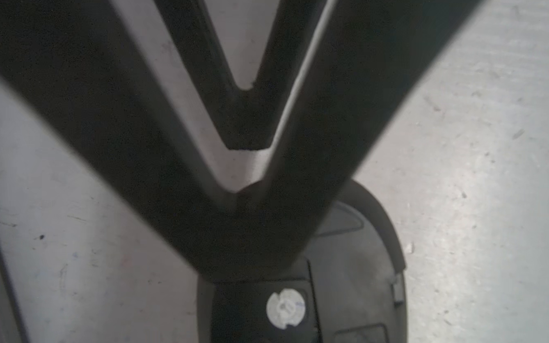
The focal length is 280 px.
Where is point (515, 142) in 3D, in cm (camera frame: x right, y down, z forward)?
(8.4, -0.9, 9.8)

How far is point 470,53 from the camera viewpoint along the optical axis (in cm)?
10.3

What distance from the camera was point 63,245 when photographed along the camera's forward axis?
110 mm

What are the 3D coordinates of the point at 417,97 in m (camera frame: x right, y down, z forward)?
(0.052, -0.024, 0.104)

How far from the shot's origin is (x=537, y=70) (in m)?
0.100

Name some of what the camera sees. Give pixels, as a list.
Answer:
- black mouse [353, 283]

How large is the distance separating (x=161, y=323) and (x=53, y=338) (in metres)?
0.047

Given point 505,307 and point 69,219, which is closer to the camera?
point 505,307

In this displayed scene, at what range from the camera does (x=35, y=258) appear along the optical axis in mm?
111

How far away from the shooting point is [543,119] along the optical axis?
0.098 m

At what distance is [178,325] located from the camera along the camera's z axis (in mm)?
101

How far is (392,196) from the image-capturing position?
0.100 metres

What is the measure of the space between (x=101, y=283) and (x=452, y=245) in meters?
0.134

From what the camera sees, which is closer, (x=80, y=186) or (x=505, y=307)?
(x=505, y=307)

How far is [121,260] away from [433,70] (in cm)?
13.7

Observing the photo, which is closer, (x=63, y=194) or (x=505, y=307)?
(x=505, y=307)

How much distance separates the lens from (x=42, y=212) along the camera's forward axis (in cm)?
11.3
